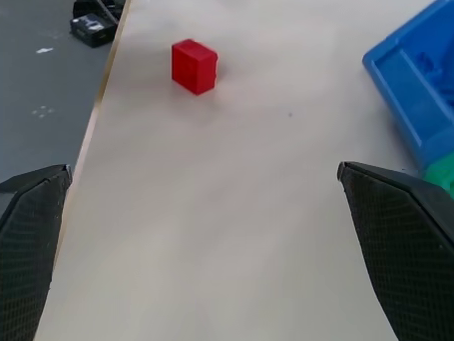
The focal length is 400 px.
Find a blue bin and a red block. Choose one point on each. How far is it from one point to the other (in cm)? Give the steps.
Blue bin: pixel (441, 71), depth ~ 28.0 cm
Red block: pixel (193, 59), depth ~ 29.1 cm
Offset across the image ~ 17.8 cm
Depth offset = 29.1 - 28.0 = 1.1 cm
Total distance = sqrt(offset across the image**2 + depth offset**2) = sqrt(17.8**2 + 1.1**2) = 17.8 cm
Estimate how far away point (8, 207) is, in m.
0.070
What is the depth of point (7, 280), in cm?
6.5
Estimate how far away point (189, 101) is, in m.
0.302
